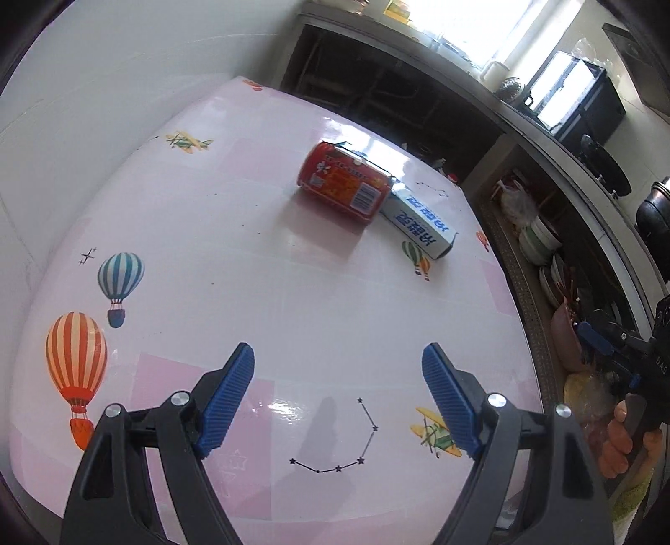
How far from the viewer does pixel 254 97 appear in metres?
0.389

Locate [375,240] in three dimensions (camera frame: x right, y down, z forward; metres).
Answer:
(0.045, -0.047, 0.285)

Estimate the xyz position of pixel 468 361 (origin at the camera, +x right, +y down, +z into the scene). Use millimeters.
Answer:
(143, 85, 242)

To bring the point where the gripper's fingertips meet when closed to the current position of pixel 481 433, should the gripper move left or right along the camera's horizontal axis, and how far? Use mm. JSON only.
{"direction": "right", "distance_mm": 46}

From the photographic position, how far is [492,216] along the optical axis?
90.2 cm

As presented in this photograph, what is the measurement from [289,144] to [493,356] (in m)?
0.393

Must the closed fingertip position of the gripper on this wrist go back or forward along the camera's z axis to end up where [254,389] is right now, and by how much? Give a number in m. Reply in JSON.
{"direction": "forward", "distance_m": 0.023}

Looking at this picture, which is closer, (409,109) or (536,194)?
(536,194)

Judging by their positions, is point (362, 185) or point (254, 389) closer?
point (254, 389)

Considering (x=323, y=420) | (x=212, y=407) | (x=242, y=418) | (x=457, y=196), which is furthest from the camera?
(x=457, y=196)

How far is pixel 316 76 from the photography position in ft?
3.720

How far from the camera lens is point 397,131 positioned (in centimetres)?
126.2

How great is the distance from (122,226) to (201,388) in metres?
0.186

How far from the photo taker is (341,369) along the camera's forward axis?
7.31 inches

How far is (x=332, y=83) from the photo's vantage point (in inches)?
45.59

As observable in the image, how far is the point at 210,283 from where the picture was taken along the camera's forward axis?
180mm

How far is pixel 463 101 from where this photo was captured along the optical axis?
93.3 centimetres

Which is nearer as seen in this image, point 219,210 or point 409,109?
point 219,210

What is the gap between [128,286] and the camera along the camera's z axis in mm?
147

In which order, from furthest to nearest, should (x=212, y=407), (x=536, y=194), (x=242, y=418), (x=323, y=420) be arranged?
(x=536, y=194) > (x=323, y=420) > (x=242, y=418) > (x=212, y=407)

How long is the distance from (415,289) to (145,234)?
0.270 meters

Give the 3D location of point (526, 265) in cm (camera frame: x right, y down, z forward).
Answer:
(71.0, -6.2, 76.4)

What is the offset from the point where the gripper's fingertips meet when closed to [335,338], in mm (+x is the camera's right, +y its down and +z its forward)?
(0, 9, 68)

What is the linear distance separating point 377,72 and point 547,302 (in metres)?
1.348

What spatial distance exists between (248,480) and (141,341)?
0.371ft

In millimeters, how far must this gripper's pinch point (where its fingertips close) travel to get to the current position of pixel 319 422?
67
